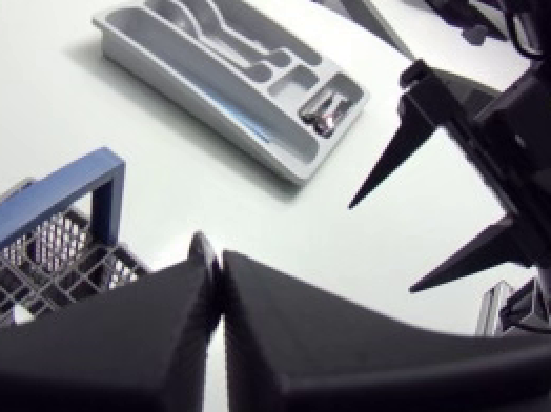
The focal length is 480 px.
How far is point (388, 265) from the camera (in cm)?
53.8
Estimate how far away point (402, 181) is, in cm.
66.4
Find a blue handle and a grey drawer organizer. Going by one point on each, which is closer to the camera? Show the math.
Blue handle: at (95, 173), depth ≈ 23.7 cm
Grey drawer organizer: at (192, 40), depth ≈ 65.8 cm
Depths: 23.7 < 65.8
Answer: blue handle
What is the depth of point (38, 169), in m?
0.488
